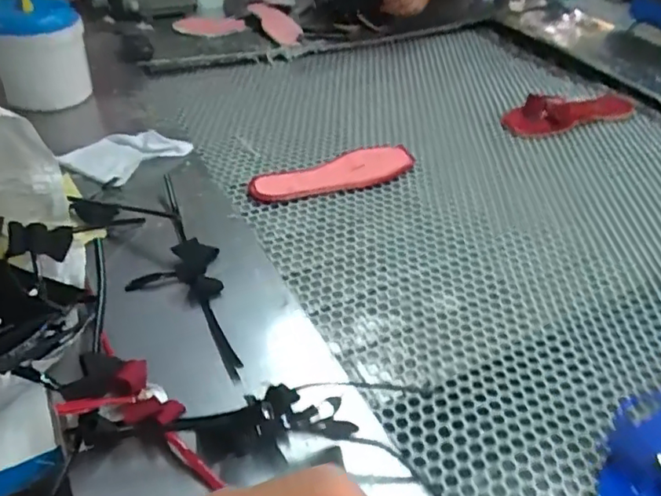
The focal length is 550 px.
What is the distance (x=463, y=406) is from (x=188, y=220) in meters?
0.405

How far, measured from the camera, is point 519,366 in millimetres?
575

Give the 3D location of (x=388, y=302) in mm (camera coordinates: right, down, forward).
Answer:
(67, 62, 629)

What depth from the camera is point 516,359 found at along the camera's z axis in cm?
58.1

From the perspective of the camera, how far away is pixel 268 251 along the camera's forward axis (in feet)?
2.228

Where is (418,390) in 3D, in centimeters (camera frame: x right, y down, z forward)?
(8.7, 14.1, 54.4)

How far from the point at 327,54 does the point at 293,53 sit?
9.1 cm

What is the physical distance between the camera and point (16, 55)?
83.3cm

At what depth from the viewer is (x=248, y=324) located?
0.549m

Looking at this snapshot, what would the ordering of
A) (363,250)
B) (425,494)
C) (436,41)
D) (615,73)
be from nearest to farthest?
(425,494) < (363,250) < (615,73) < (436,41)

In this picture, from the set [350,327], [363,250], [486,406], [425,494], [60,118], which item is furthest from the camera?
[60,118]

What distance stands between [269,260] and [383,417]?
9.27 inches

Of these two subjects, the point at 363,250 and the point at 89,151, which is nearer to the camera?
the point at 363,250

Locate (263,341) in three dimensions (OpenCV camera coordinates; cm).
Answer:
(-6.5, 9.1, 53.4)

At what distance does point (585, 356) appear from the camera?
588 millimetres

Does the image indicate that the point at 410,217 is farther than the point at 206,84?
No

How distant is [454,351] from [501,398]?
67mm

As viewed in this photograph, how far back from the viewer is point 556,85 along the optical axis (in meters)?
1.124

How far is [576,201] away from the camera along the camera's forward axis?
808 millimetres

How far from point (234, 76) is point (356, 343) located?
760 mm

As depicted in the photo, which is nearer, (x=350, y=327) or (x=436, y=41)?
(x=350, y=327)

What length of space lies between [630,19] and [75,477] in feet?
5.227

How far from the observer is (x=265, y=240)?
2.295 ft
